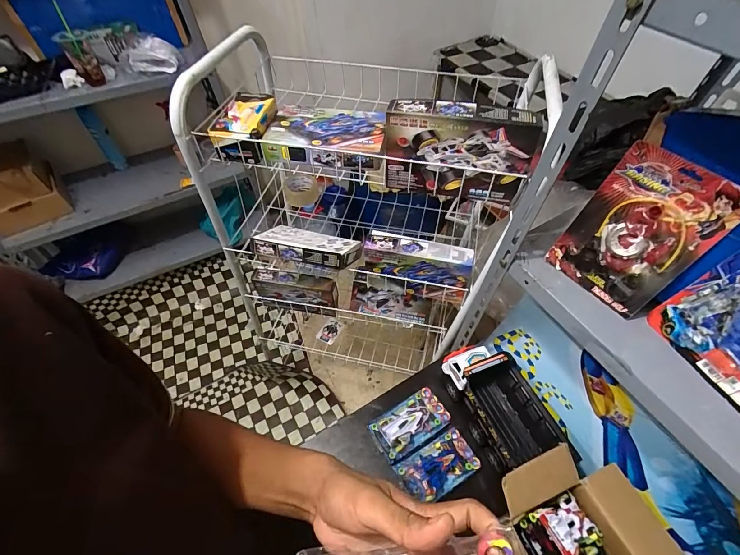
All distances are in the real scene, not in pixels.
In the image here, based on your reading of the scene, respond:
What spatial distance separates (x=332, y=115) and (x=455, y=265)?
403 mm

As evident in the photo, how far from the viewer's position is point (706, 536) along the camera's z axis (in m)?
0.632

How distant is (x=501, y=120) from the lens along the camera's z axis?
0.515m

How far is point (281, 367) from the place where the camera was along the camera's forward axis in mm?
1515

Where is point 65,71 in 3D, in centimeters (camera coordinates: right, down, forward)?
(-101.8, -69.0, 120.0)

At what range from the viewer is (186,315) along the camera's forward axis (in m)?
1.918

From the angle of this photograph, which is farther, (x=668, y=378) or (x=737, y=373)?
(x=668, y=378)

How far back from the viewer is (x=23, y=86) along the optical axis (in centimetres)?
117.8

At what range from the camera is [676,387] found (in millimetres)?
485

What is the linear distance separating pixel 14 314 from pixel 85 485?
0.107 meters

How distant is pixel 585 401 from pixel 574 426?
70 millimetres

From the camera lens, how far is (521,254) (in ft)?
1.941

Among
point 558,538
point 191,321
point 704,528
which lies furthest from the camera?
point 191,321

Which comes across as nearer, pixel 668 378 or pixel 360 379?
pixel 668 378

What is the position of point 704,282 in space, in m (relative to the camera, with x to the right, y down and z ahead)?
(0.436, 0.006, 0.450)

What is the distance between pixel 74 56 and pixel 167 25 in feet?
1.118

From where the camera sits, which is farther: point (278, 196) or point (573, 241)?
point (278, 196)

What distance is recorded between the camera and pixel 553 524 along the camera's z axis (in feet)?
1.895

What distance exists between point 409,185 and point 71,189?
185.8cm

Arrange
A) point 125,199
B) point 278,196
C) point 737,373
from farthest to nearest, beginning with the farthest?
point 125,199, point 278,196, point 737,373

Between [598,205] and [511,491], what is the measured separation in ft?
1.624

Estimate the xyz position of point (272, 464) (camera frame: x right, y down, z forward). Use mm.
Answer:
(-94, 179, 337)

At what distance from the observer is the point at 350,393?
1620mm
